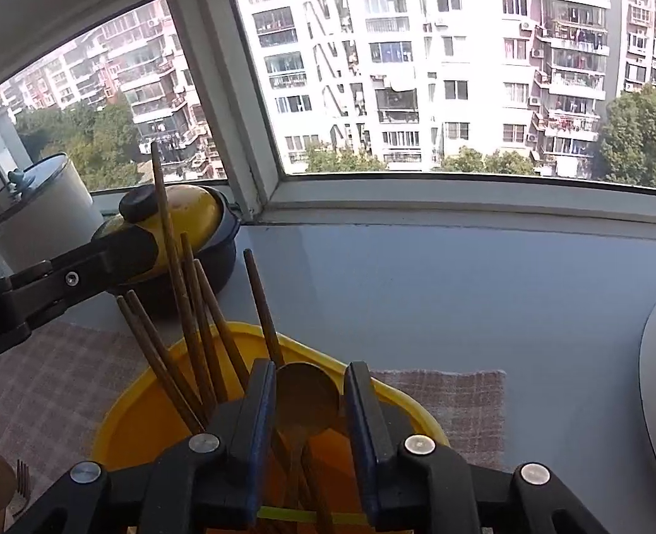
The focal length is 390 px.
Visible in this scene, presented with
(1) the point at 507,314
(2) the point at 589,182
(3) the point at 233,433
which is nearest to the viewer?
(3) the point at 233,433

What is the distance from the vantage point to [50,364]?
362 millimetres

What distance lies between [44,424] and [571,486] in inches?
18.98

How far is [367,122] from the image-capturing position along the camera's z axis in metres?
0.435

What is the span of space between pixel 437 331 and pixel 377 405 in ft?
0.821

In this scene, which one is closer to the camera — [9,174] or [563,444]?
[563,444]

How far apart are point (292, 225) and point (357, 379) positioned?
1.257 ft

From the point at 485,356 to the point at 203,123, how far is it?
438 mm

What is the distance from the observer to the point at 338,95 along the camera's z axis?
418 millimetres

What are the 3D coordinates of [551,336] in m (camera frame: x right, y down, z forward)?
(0.201, 0.061, 0.303)

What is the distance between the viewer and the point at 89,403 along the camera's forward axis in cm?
31.9

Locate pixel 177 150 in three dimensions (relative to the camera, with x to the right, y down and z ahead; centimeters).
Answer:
(-21.9, -17.1, 52.1)

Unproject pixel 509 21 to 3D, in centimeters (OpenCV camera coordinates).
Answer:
(19.1, -25.0, 30.8)

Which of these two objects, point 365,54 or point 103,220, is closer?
point 365,54

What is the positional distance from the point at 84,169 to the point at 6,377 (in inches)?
15.63

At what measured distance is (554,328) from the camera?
0.308 meters

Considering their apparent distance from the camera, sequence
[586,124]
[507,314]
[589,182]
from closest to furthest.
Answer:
[507,314]
[586,124]
[589,182]

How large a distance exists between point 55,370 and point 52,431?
8.4 centimetres

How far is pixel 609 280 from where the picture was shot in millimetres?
331

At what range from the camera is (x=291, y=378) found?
0.484 ft

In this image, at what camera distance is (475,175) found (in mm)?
446

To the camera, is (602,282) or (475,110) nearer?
(602,282)

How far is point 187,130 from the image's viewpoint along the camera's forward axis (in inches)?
19.34
